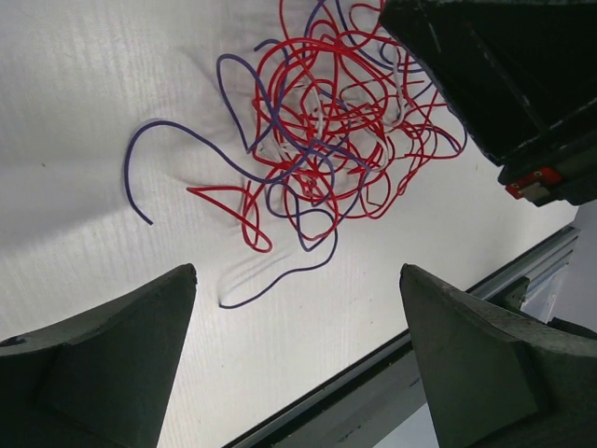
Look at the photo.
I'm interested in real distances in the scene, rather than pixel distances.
The direct distance between the spot at column 115, row 175 and the spot at column 540, row 173 works out to 17.3cm.
The additional distance from the camera to the spot at column 300, row 346, beyond the spot at column 115, row 175, is 13.0cm.
The range from the camera to the spot at column 101, row 266 is 17.4cm.
Between the spot at column 91, row 302 and the spot at column 540, row 173, the one closer to the camera is the spot at column 540, row 173.
